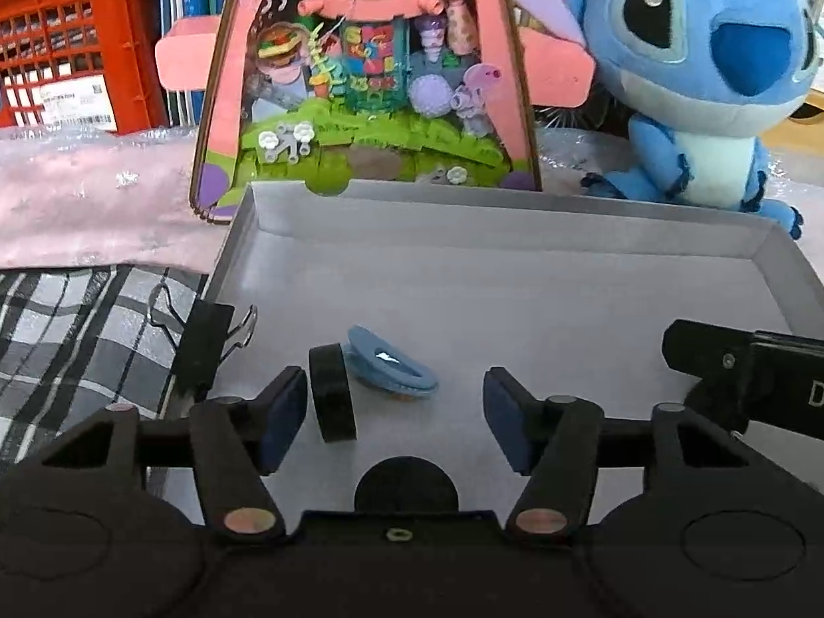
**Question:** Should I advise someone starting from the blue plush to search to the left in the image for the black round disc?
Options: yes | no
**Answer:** yes

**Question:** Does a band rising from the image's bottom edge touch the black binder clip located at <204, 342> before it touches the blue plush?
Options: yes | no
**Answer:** yes

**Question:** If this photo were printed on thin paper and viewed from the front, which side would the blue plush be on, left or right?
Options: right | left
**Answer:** right

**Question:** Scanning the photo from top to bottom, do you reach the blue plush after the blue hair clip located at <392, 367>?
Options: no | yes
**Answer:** no

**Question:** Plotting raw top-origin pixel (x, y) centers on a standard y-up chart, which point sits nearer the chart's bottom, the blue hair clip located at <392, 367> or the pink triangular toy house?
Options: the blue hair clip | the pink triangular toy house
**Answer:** the pink triangular toy house

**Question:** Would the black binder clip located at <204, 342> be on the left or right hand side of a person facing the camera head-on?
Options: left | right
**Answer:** right

